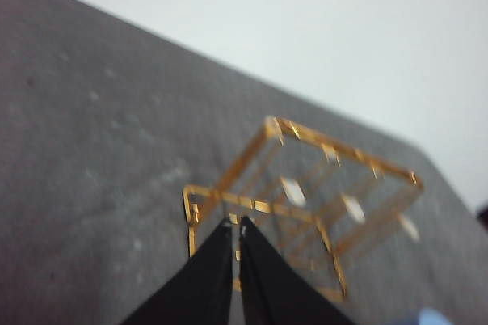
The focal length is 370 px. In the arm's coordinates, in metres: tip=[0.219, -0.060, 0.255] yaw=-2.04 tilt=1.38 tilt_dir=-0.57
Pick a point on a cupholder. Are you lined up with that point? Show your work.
Cupholder: at (271, 207)
Where the gripper would land if it went straight down: below the image
Offset right in the image ≈ 0.183 m
Offset up in the image ≈ 0.315 m
Image right, in the arm's axes = (cos(yaw), sin(yaw)) = (cos(-2.04), sin(-2.04)) = (-0.452, -0.892)
Image up, in the arm's axes = (-sin(yaw), cos(yaw)) = (0.892, -0.452)
Move = offset right × image right + offset up × image up = 0.183 × (-0.452, -0.892) + 0.315 × (0.892, -0.452) = (0.198, -0.306) m
Target = tip + move = (0.219, -0.060) + (0.198, -0.306) = (0.417, -0.366) m
Length of the move = √(0.198² + (-0.306)²) = 0.364 m
Lined up (within 0.02 m)? 0.364 ≥ 0.02, so no
